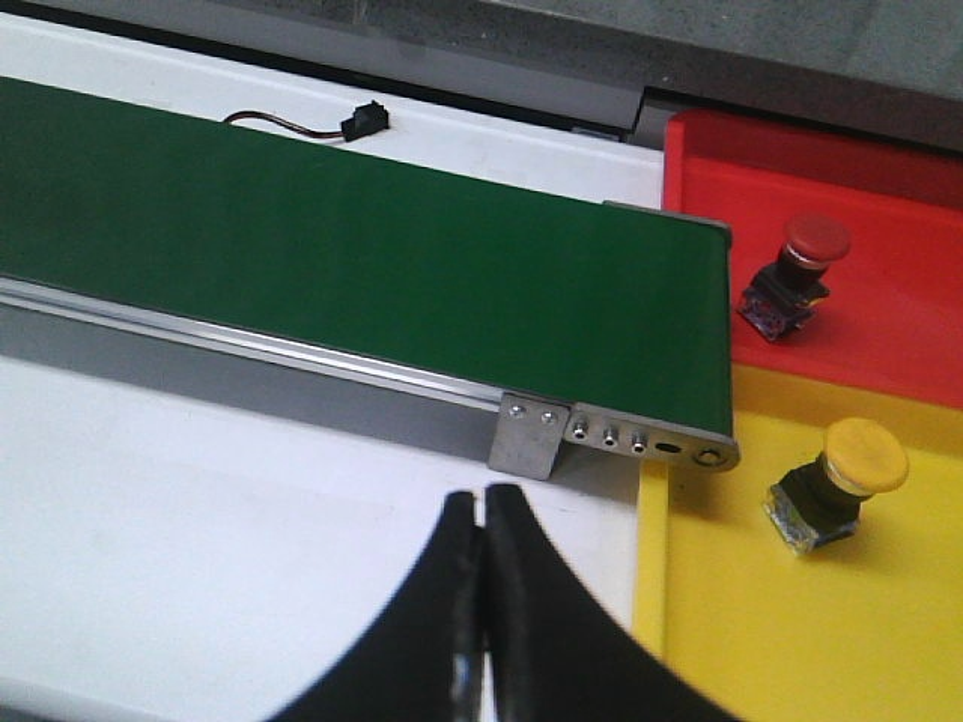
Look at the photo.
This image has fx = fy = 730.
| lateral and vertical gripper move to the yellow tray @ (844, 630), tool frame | Right by 0.17 meters, down by 0.18 meters. |
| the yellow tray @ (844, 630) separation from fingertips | 0.31 meters. |
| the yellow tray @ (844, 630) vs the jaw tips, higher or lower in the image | Lower. |
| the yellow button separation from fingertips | 0.28 meters. |
